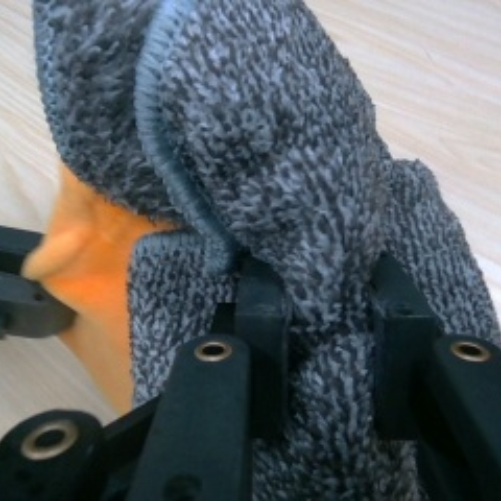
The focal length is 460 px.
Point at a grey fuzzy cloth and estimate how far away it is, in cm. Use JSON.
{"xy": [207, 107], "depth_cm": 7.3}
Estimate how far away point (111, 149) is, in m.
0.08
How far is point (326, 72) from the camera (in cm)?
7.9
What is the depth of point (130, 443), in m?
0.07
